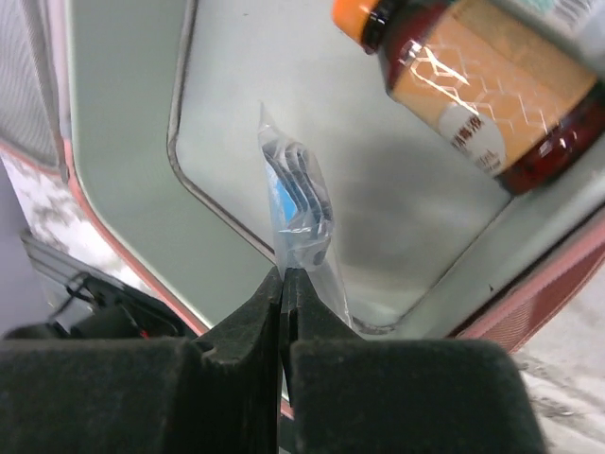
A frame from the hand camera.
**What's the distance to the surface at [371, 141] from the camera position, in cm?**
19.0 centimetres or so.

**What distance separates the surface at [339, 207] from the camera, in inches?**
It's about 8.6 inches away.

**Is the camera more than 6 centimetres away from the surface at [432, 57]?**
Yes.

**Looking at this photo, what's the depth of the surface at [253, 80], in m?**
Its depth is about 0.216 metres.

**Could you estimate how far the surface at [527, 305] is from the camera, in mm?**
The camera is 114 millimetres from the surface at [527, 305].

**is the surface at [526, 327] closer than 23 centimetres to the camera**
Yes.

